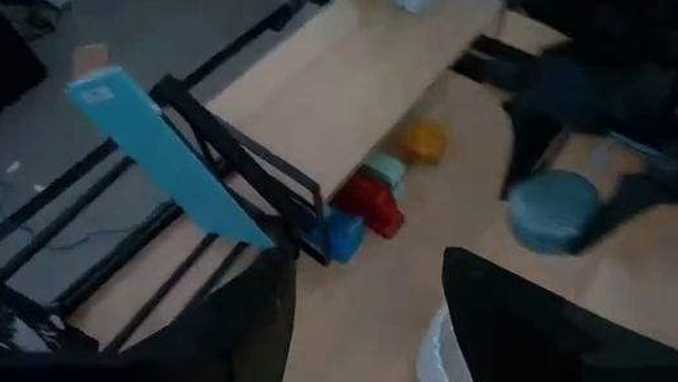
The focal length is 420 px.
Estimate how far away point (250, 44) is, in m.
2.02
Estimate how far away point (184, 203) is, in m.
0.49
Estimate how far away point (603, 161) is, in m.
0.59
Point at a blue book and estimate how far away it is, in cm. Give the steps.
Pixel: (114, 102)
Opposite edges: (88, 76), (257, 245)
Span in the image = √((257 - 88)² + (245 - 76)²) = 239 px
Real span ≈ 22.2 cm
Depth = focal length · real span / span in the image = 420 · 22.2 / 239 = 39.0 cm
